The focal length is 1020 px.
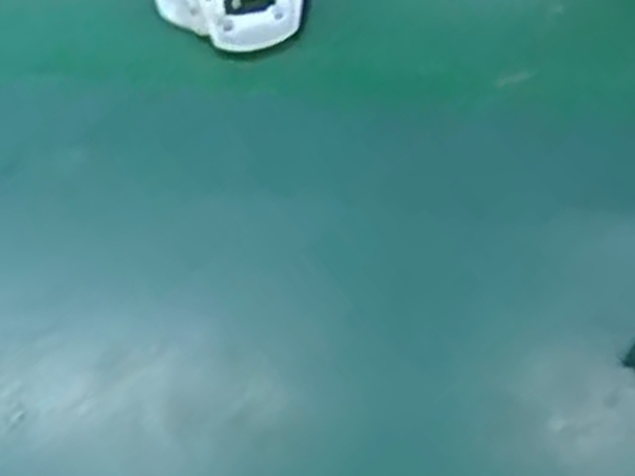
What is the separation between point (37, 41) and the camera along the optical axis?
436mm

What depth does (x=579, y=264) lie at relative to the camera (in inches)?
19.56

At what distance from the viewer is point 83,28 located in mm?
441

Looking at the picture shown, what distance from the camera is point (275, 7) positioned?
0.433 m

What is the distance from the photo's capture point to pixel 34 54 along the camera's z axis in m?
0.431
